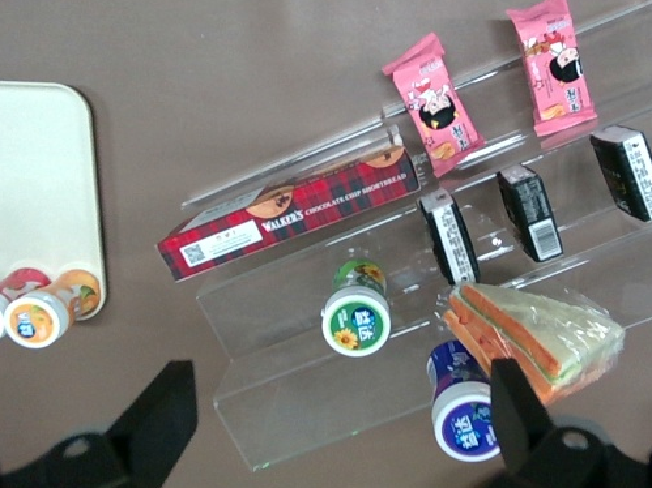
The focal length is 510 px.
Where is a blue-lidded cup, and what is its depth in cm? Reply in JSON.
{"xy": [465, 435], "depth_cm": 35.1}
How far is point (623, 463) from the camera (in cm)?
9.7
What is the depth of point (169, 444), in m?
0.120
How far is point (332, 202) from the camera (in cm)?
44.0
